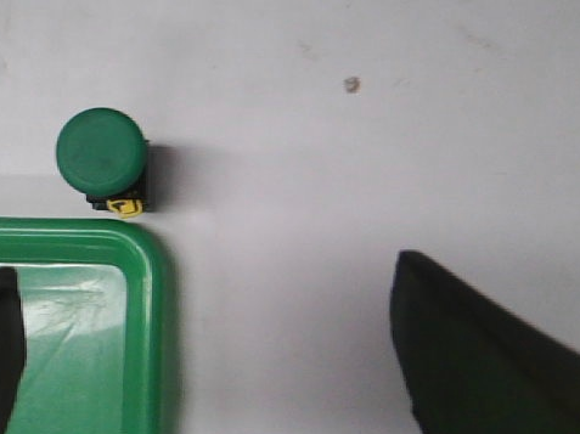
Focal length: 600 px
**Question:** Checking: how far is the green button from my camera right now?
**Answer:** 9.9 inches.

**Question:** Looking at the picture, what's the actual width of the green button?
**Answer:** 1.5 inches.

